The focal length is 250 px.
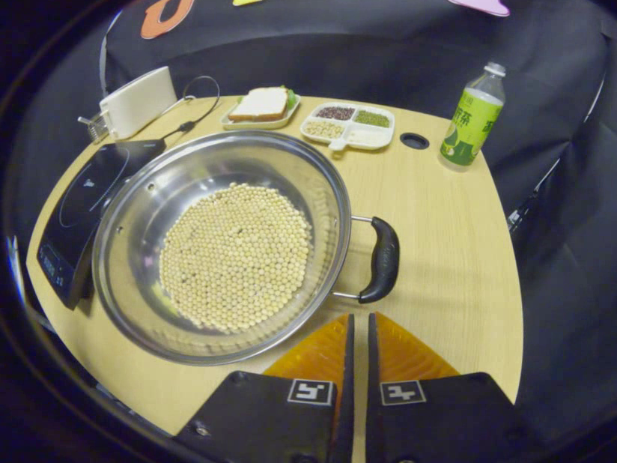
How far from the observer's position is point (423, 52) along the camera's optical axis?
393 millimetres

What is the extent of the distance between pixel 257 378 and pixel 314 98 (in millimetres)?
604

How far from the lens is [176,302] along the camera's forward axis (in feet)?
0.754

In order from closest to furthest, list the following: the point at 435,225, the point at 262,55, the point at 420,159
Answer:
the point at 435,225, the point at 420,159, the point at 262,55

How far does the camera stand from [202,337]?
0.189 m

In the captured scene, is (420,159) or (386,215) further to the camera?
(420,159)

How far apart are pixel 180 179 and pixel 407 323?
1.086ft

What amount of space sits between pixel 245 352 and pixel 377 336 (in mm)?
82

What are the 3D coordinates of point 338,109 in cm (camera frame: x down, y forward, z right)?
(-28.6, 43.7, 4.9)

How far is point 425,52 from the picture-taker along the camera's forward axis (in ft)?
1.282

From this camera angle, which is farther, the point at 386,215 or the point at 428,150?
the point at 428,150

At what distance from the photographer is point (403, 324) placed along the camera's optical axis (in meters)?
0.197

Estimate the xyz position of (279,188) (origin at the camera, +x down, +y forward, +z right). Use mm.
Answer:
(-59, 291, -37)

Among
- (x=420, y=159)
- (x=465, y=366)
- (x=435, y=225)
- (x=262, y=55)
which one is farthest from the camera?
(x=262, y=55)

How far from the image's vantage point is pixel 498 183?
61.2 centimetres

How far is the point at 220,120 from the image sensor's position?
0.428 m

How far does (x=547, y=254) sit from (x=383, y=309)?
2.265 ft

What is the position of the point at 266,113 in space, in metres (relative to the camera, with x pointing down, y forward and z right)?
(-0.245, 0.397, -0.090)

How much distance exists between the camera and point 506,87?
0.358 m

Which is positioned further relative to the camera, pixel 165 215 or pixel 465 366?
pixel 165 215

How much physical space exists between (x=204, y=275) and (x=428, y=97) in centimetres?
68.7

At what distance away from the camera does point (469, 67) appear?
0.372m

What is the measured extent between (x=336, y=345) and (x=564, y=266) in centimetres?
73.0
